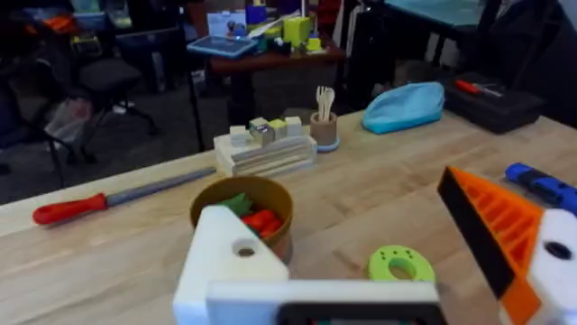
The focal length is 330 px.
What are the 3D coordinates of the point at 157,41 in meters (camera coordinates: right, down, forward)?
(-1.160, -1.114, 2.959)

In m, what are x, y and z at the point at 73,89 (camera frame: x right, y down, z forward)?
(-1.352, -0.483, 2.087)

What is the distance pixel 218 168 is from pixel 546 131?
0.800 meters

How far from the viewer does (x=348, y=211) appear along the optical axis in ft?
1.884

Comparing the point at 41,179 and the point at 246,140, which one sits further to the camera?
the point at 41,179

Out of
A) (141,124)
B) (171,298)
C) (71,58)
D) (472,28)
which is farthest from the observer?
(141,124)

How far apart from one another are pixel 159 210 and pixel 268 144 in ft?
0.773

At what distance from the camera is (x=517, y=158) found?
0.714 metres

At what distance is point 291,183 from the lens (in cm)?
63.7

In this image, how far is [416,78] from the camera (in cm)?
254.8

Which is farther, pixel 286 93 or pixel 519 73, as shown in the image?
pixel 286 93

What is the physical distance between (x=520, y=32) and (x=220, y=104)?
2.177 metres

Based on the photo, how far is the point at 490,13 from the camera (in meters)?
1.492

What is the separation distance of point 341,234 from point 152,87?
3091mm

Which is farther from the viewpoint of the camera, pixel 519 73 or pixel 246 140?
pixel 519 73

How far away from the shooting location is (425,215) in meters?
0.569

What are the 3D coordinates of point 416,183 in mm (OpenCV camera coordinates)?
(255, 35, 639)

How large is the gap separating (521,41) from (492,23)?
0.155 meters

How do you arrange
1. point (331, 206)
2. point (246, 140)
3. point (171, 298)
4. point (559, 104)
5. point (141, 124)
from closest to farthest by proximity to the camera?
point (171, 298), point (331, 206), point (246, 140), point (559, 104), point (141, 124)

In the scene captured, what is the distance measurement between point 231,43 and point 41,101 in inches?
46.26

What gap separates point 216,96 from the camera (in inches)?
118.81

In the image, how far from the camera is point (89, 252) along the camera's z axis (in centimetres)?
49.9

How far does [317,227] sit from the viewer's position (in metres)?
0.545
